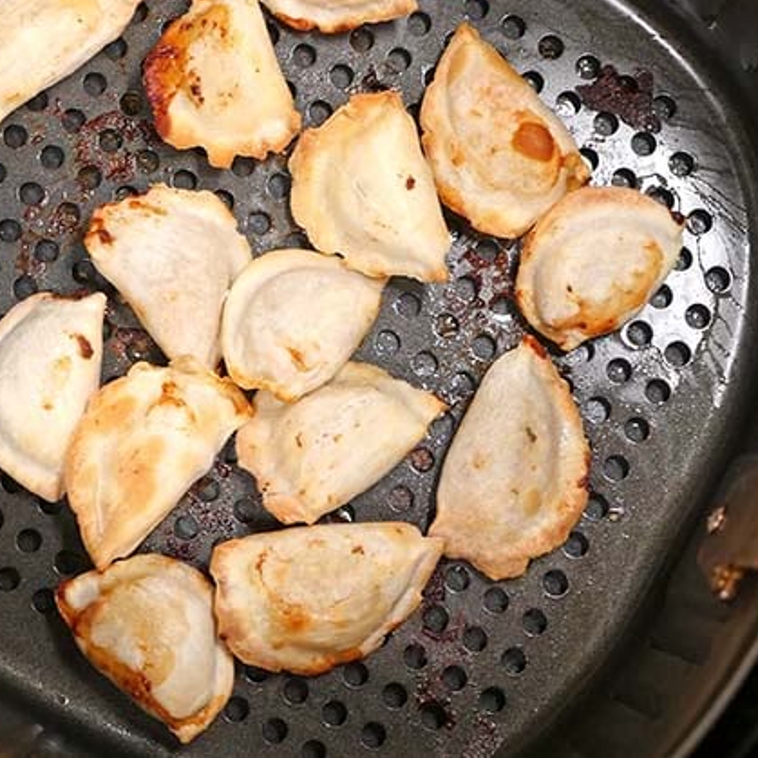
Prompt: i need the depth for the pale dumpling wrapper at (x=514, y=467)
(in inches)
Response: That's 18.7in.

Prompt: Depth estimate for the surface at (x=319, y=438), please. (in inches)
Response: About 18.6in.

Prompt: Depth reading at the surface at (x=574, y=196) (inches)?
Response: Somewhere near 19.0in.

Prompt: How much distance separates the camera from the surface at (x=132, y=315) (inches)?
Response: Estimated at 19.3in.

